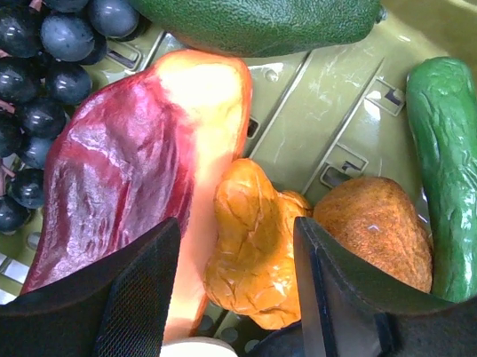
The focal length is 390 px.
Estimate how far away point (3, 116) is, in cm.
15.4
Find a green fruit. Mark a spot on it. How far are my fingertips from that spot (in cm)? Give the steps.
Where the fingertips would meet: pixel (235, 225), depth ≈ 14.9 cm
Green fruit: pixel (244, 7), depth ≈ 12.2 cm
Ahead = object depth - fingertip depth = 12.2 - 14.9 = -2.7 cm
Right of the fingertips ≈ 0.4 cm
Down from the fingertips ≈ -7.2 cm
Distance = sqrt(ahead^2 + right^2 + down^2) = sqrt((-2.7)^2 + 0.4^2 + (-7.2)^2) = 7.7 cm
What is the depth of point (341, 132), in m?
0.190
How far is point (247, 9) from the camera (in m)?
0.123
